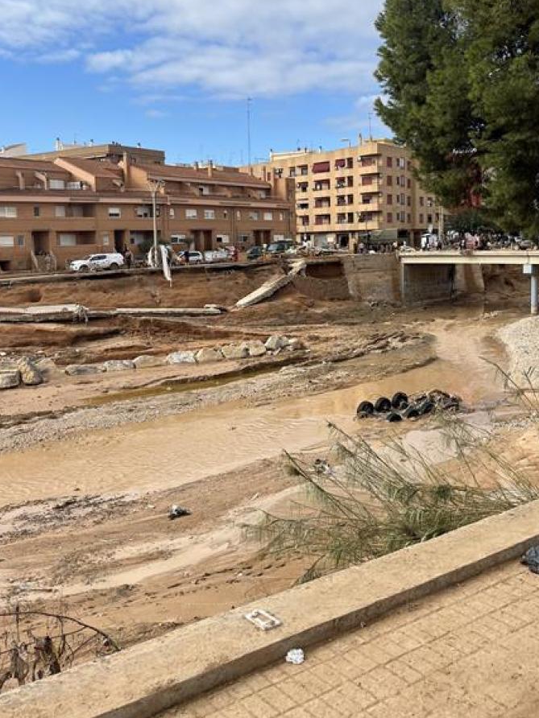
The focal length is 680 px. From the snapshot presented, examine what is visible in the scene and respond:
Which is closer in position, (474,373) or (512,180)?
(512,180)

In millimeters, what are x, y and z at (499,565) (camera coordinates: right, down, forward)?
(1559, 1392, 4597)

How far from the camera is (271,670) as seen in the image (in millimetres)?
3546

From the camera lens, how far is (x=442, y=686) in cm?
332

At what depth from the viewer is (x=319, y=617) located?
3.87m

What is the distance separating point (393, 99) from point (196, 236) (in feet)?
137

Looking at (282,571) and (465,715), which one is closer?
(465,715)

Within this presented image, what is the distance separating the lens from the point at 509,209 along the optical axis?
12.5m

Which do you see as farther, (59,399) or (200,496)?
(59,399)

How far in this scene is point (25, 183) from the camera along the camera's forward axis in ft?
166

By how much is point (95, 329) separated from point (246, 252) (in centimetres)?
2612

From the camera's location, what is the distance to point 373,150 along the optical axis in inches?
2914

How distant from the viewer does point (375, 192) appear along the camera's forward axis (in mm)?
74697

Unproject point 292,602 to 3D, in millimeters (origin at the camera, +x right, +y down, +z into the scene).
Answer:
(143, 1444, 4118)

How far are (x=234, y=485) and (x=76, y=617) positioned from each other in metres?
6.09

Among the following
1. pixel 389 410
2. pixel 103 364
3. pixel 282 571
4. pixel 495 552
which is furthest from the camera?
pixel 103 364

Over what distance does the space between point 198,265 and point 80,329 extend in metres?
14.0

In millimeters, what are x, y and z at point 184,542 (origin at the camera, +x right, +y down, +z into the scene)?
(-1323, 2848, 10841)

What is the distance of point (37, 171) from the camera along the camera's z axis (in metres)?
51.5

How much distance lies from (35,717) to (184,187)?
60983 millimetres

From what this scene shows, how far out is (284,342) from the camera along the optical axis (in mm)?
33510

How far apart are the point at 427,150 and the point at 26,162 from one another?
4487cm

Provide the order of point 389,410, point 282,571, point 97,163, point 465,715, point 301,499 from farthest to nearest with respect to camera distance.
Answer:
point 97,163, point 389,410, point 301,499, point 282,571, point 465,715
